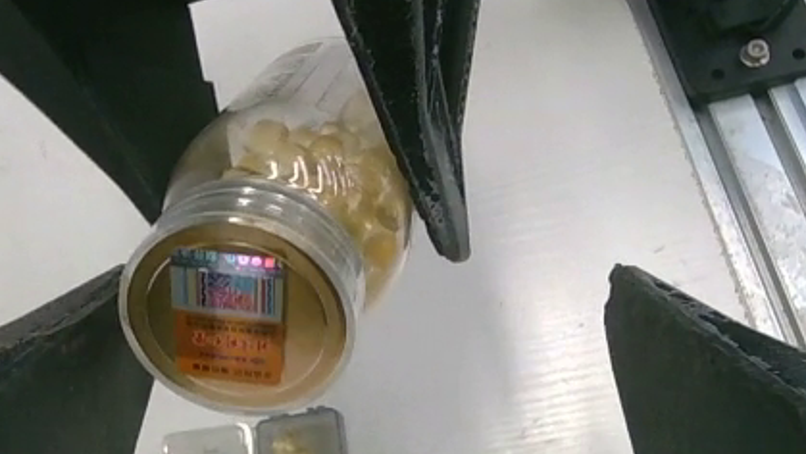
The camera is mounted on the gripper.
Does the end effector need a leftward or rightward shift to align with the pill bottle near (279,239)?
left

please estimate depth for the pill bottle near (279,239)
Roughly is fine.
around 121 mm

